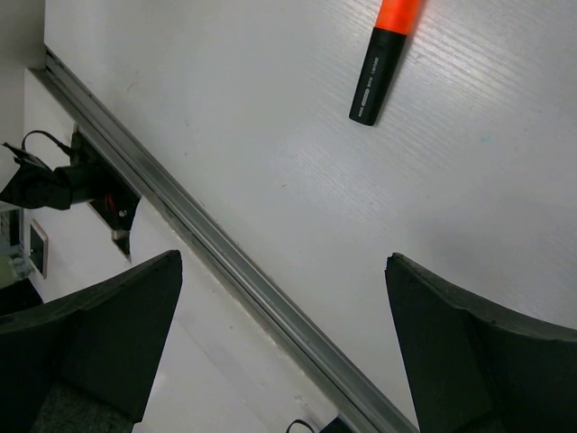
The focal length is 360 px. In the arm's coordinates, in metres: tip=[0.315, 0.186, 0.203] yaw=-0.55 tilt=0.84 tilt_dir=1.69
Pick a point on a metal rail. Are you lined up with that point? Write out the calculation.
Metal rail: pixel (367, 410)
Spot straight below the gripper: (419, 192)
Error right in the image ≈ -0.038 m
Error up in the image ≈ -0.250 m
Image right, in the arm's axes = (cos(yaw), sin(yaw)) = (cos(-0.55), sin(-0.55)) = (0.853, -0.523)
Image up, in the arm's axes = (-sin(yaw), cos(yaw)) = (0.523, 0.853)
Move = error right × image right + error up × image up = -0.038 × (0.853, -0.523) + (-0.250) × (0.523, 0.853) = (-0.163, -0.193) m
Target = tip + move = (0.315, 0.186) + (-0.163, -0.193) = (0.152, -0.007) m
Length of the move = √((-0.163)² + (-0.193)²) = 0.253 m
Lined up (within 0.02 m)? 0.253 ≥ 0.02, so no
